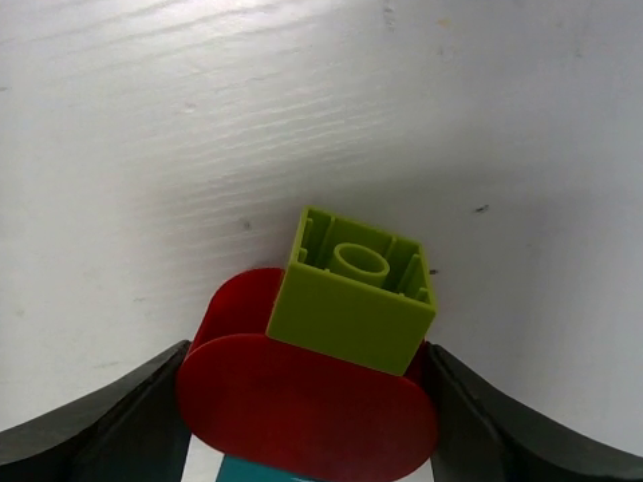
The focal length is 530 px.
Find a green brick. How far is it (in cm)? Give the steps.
Position in the image: (355, 300)
Edge pixels: (286, 271), (433, 316)
Size in the image = √((433 − 286)² + (316 − 271)²) = 154 px
Actual size ≈ 3.1 cm
Depth = focal length × actual size / size in the image = 530 × 3.1 / 154 = 10.7 cm
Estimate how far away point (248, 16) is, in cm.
11.7
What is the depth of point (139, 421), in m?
0.10
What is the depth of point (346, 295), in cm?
10.5
